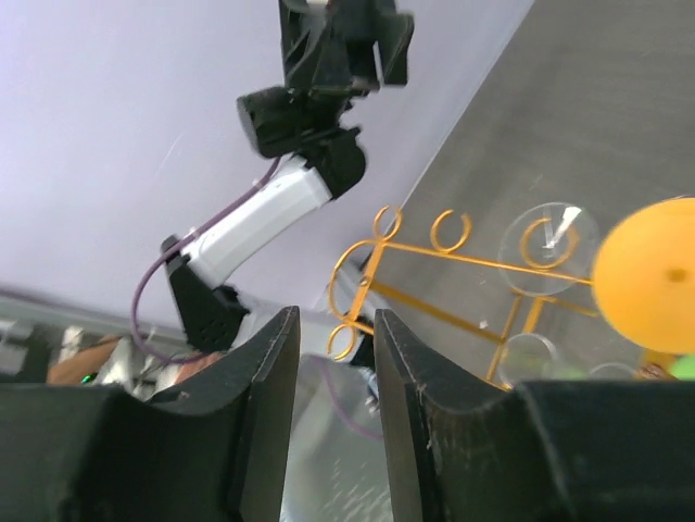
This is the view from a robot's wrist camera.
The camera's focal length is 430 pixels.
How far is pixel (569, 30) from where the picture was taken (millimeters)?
706 mm
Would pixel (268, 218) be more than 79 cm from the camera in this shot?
Nope
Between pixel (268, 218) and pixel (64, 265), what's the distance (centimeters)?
46.3 cm
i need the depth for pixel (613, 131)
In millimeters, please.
596 mm
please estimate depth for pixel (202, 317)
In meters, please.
0.492 m
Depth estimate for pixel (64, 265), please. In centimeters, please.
72.9 cm
